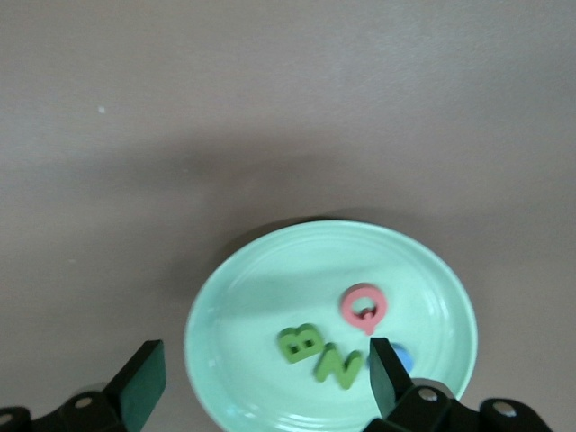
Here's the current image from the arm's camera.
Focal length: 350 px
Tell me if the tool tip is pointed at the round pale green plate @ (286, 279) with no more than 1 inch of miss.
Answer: yes
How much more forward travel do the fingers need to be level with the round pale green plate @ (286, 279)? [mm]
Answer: Around 83 millimeters to go.
